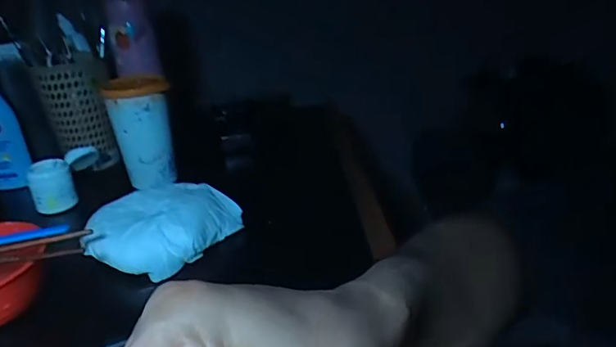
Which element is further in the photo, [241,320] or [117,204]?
[117,204]

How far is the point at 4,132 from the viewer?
1.856ft

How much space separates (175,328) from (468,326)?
18.9cm

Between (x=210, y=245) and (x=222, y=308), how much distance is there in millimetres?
295

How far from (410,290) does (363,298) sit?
3.2 cm

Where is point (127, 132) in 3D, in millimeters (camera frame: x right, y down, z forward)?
(-204, -47, 533)

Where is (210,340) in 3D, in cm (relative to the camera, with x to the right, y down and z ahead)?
(-3.1, 5.3, 14.9)

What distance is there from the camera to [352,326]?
0.173m

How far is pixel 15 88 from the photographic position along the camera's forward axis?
1.980ft

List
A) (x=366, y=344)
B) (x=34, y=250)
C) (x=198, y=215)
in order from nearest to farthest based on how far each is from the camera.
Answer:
(x=366, y=344), (x=34, y=250), (x=198, y=215)

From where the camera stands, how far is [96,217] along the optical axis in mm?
451

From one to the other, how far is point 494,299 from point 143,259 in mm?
278

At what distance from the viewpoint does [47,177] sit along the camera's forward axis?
52.3 centimetres

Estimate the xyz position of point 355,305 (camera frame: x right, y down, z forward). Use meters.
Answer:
(0.019, 0.053, 0.189)

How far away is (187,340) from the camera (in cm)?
14.7

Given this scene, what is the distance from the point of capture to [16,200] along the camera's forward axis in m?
0.596

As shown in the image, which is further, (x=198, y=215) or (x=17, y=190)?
(x=17, y=190)

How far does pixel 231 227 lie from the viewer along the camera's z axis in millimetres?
461

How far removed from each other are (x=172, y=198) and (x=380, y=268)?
0.911ft

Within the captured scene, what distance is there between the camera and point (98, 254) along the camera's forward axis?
0.413 m

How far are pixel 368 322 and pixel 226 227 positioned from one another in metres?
0.295

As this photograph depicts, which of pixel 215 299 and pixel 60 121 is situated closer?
pixel 215 299

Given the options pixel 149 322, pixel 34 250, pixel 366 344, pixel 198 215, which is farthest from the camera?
pixel 198 215
